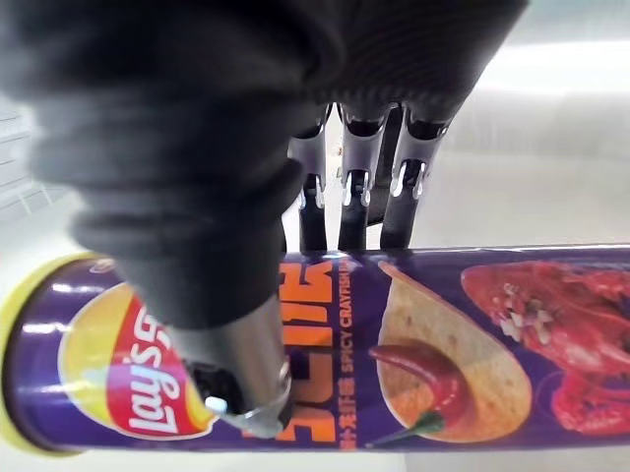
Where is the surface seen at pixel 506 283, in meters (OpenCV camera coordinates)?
(0.057, 0.011, 0.086)

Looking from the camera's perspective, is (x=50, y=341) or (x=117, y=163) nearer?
(x=117, y=163)

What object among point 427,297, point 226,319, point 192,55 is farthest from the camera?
point 427,297

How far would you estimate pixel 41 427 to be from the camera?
0.086 meters

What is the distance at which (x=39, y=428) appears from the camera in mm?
86

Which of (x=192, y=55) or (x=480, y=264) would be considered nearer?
(x=192, y=55)

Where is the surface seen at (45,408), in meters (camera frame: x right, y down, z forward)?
(-0.076, 0.047, 0.084)

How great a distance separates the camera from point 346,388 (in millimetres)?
80

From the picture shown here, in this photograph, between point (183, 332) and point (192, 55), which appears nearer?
point (192, 55)

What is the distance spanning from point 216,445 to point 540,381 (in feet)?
0.311

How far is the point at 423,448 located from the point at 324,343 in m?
0.043

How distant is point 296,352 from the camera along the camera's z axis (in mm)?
82

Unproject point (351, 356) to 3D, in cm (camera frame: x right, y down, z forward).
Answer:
(1.2, 3.0, 8.1)

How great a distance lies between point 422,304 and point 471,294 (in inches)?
0.55

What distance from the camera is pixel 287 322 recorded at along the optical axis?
8.6 centimetres

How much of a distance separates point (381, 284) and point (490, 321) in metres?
0.030

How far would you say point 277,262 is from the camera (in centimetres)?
6.4

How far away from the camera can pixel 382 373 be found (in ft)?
0.262

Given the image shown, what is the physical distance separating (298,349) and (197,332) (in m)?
0.032

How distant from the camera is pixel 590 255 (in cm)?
9.1

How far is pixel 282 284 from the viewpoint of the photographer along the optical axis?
0.093m

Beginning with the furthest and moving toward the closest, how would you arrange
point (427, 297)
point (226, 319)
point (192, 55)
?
point (427, 297) → point (226, 319) → point (192, 55)
